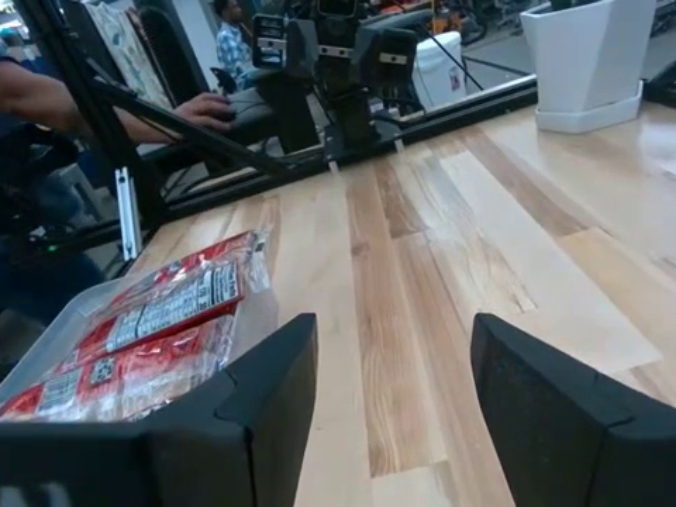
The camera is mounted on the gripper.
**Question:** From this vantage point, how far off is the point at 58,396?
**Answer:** ~29.8 cm.

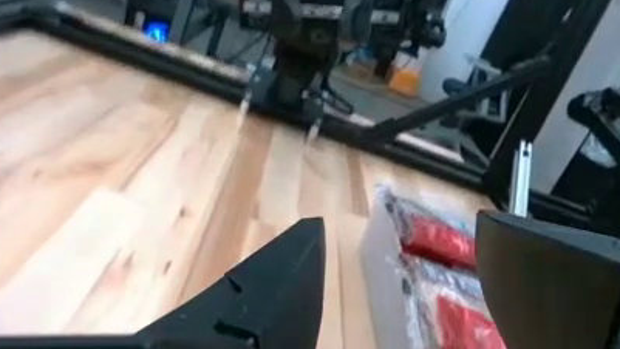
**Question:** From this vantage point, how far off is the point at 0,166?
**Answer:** ~42.8 cm.

